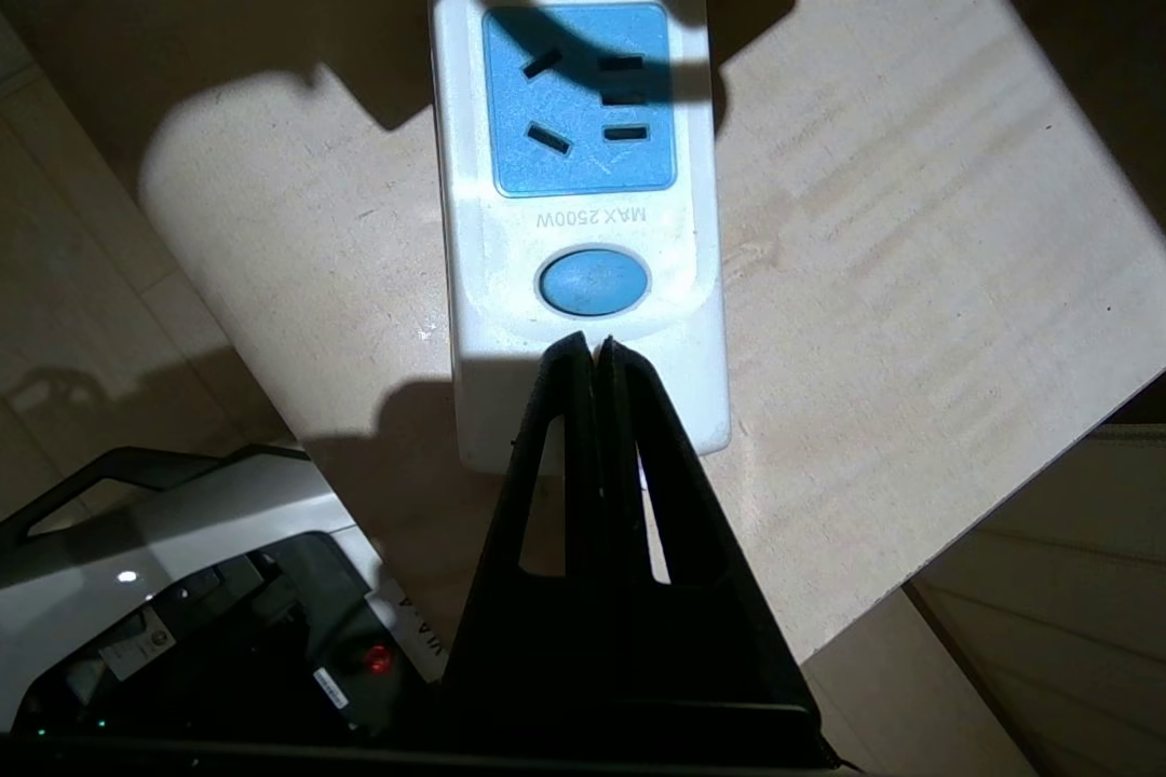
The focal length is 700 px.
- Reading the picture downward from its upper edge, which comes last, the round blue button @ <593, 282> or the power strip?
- the round blue button
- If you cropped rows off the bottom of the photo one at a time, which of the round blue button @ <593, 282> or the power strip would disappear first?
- the round blue button
